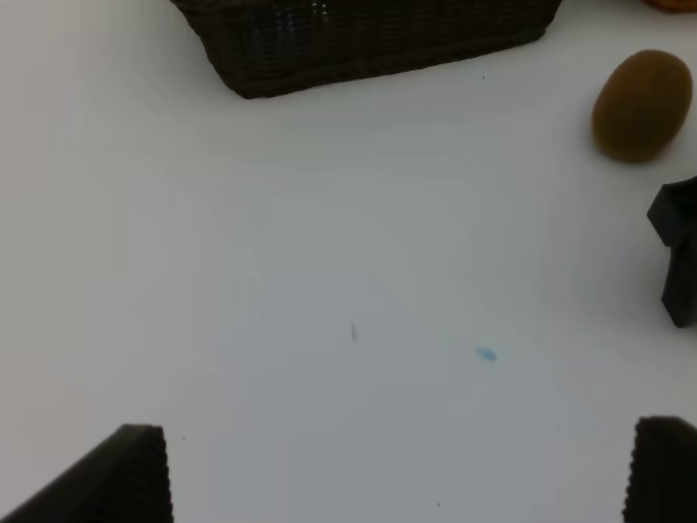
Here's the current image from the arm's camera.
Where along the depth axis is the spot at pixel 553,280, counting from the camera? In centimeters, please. Around 43.4 cm
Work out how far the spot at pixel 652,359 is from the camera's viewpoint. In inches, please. Around 15.9 in
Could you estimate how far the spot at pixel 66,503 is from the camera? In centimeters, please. Around 9.5 cm
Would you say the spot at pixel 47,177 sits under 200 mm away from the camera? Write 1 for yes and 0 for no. 0
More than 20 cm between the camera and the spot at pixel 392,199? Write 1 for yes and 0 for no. 1
